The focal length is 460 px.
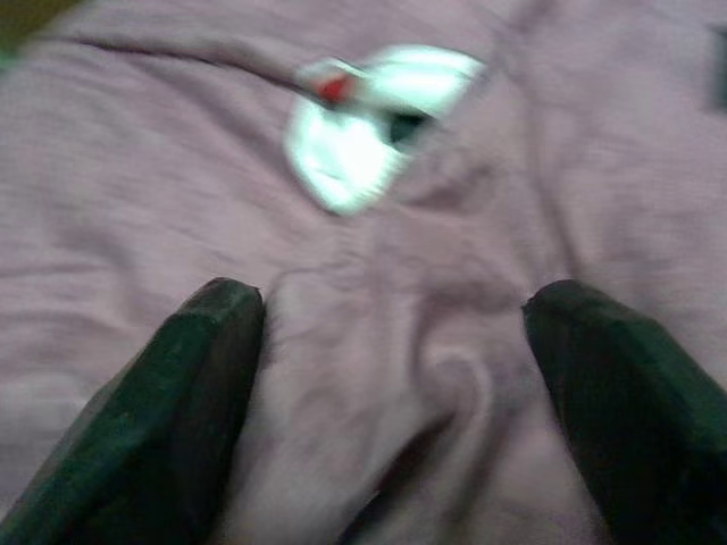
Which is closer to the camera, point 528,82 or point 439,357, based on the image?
point 439,357

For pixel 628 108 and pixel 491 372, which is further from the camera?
pixel 628 108

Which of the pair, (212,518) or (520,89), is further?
(520,89)

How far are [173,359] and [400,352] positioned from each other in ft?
0.130

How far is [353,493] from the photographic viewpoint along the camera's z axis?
0.068 metres

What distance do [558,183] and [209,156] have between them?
0.346ft

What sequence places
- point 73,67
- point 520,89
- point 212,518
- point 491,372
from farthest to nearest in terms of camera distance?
1. point 73,67
2. point 520,89
3. point 491,372
4. point 212,518

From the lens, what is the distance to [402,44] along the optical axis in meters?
0.162

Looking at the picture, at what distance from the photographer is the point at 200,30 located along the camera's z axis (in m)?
0.185

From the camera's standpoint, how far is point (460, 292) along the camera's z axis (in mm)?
102

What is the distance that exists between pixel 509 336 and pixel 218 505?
0.210 feet

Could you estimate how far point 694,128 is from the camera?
0.120 meters

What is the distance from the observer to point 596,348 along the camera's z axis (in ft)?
0.244

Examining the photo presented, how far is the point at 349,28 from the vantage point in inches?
6.77

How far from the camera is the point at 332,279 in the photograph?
0.107 m

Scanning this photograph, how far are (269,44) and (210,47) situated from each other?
0.024 m

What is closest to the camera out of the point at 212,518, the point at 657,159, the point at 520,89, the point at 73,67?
the point at 212,518

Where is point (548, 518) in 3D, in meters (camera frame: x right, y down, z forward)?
(0.031, 0.041, 0.077)

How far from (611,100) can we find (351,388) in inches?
4.40

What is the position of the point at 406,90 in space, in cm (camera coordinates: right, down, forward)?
(1.3, -5.4, 14.0)

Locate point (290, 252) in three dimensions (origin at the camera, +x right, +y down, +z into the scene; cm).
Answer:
(-1.9, -0.4, 12.5)

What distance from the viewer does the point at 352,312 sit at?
9.7 cm

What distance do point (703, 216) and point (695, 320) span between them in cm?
2.8
